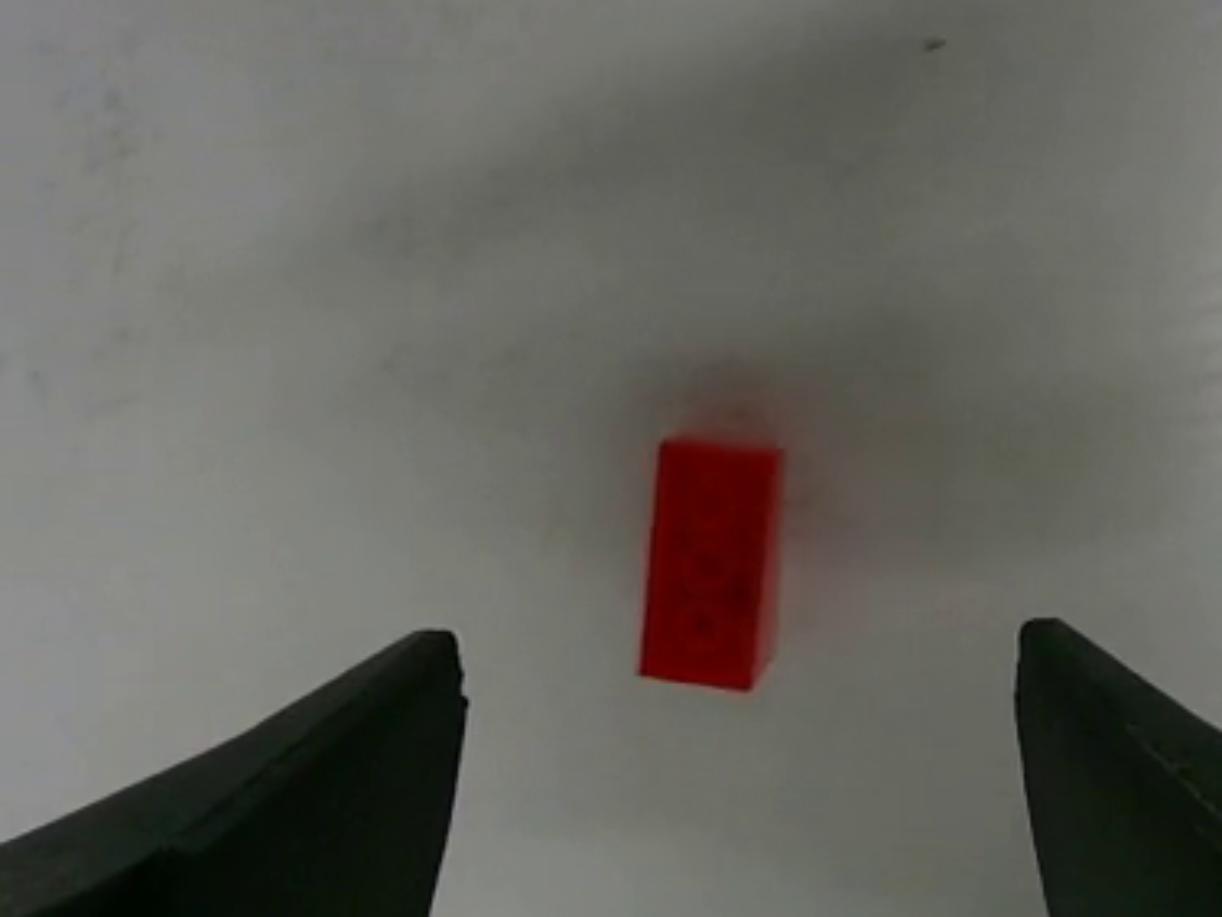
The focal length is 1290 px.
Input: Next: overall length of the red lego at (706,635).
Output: Around 3.2 cm, longest side.
